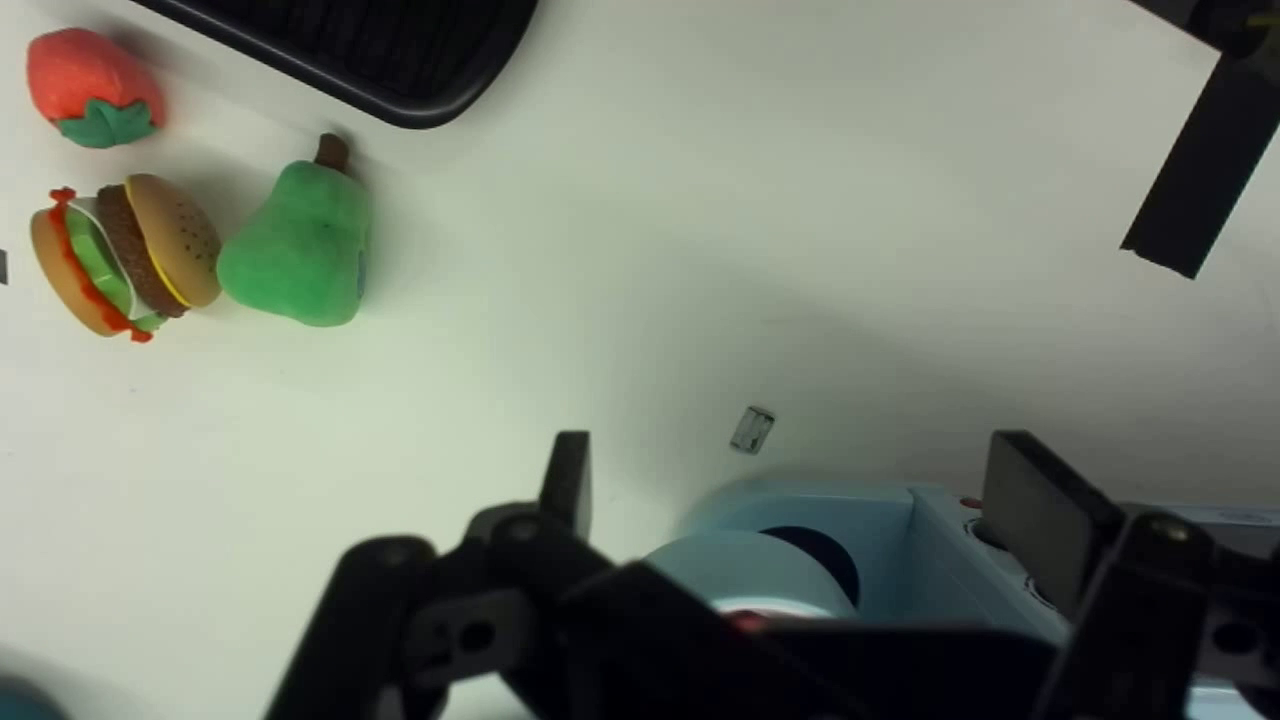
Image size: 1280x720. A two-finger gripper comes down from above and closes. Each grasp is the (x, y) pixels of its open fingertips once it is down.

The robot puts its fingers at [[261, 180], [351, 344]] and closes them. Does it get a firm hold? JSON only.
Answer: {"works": false, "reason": "slips"}

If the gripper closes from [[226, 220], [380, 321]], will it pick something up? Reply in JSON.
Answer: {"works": true}

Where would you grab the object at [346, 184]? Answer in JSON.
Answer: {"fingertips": [[241, 203], [390, 290]]}

